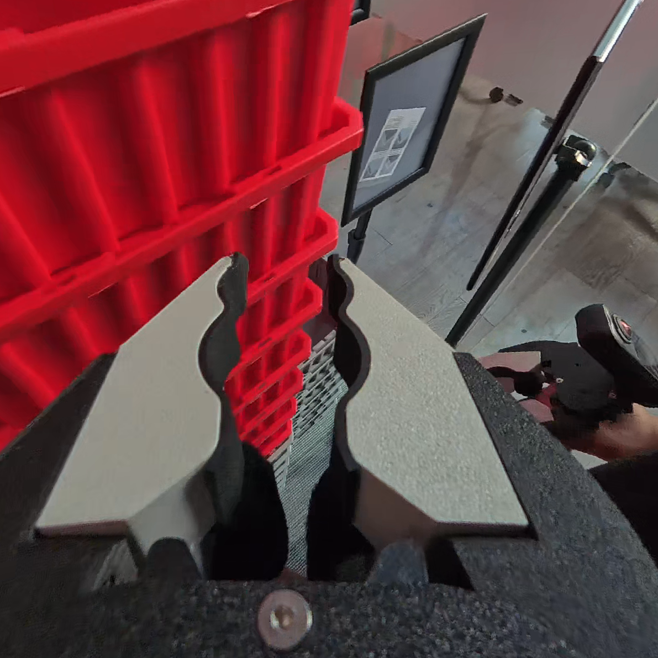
Which is more close to camera, the point at [547, 96] or the point at [632, 511]?
The point at [632, 511]
Which is more close to camera, the point at [578, 263] or the point at [122, 30]?
The point at [122, 30]
Which is more close to camera, the point at [340, 175] or the point at [170, 291]?
The point at [170, 291]
